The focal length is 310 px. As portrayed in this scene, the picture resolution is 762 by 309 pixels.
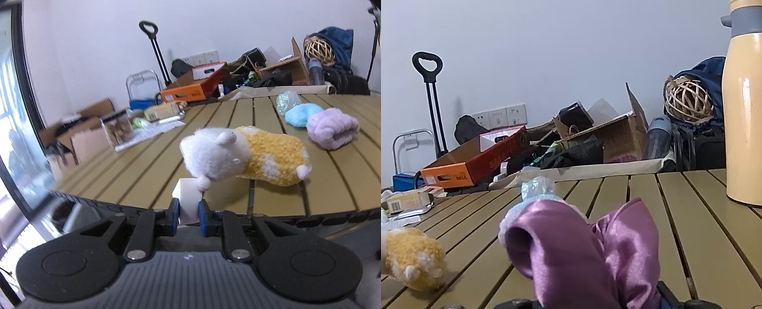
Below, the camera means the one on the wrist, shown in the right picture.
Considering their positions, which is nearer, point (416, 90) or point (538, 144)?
point (538, 144)

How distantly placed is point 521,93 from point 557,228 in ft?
4.18

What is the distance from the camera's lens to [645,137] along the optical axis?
914 mm

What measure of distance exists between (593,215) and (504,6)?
1200mm

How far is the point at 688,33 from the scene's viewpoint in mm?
1166

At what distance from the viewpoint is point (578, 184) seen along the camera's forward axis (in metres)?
0.70

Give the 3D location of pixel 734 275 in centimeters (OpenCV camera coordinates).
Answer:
(13.8, 9.8, 22.1)

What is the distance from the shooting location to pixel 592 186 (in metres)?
0.65

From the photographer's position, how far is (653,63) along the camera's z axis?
1.21 metres

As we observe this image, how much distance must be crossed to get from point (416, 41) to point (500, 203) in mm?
1226

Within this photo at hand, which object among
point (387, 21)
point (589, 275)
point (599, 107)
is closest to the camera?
point (589, 275)

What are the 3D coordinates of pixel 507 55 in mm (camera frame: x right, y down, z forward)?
(-289, -447, 1317)

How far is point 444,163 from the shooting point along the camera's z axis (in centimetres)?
102.1

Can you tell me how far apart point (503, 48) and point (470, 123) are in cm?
35.7

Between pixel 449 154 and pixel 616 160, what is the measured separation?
0.59 m

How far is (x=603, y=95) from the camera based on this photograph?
126.0 centimetres

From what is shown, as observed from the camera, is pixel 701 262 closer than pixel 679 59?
Yes

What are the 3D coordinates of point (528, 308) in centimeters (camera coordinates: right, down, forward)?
(-1.6, 5.1, 9.6)

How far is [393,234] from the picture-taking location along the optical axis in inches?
11.42

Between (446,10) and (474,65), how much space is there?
363 mm

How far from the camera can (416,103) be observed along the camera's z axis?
1414 mm

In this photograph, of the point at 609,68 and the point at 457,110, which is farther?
the point at 457,110

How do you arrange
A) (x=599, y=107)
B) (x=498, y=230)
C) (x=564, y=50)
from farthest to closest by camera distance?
(x=564, y=50)
(x=599, y=107)
(x=498, y=230)
